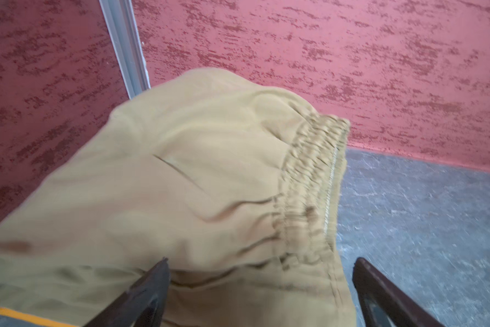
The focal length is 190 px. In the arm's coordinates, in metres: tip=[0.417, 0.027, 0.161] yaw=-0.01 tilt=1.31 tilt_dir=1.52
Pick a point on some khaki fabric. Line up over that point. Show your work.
Khaki fabric: at (199, 185)
Where the gripper would land: (240, 315)
Gap right in the picture ≈ -0.051 m
Gap up in the picture ≈ 0.081 m
Picture right, in the arm's axes = (cos(yaw), sin(yaw)) = (cos(-0.01), sin(-0.01)) = (1.000, -0.010)
Picture up, in the arm's axes = (-sin(yaw), cos(yaw)) = (0.010, 1.000)
Move = gap right × picture right + gap up × picture up = -0.051 × (1.000, -0.010) + 0.081 × (0.010, 1.000) = (-0.050, 0.082) m
Goal = tip + move = (0.417, 0.027) + (-0.050, 0.082) = (0.367, 0.109) m
Distance to move = √((-0.050)² + 0.082²) = 0.096 m
Lined up already (within 0.02 m)? 0.096 ≥ 0.02, so no
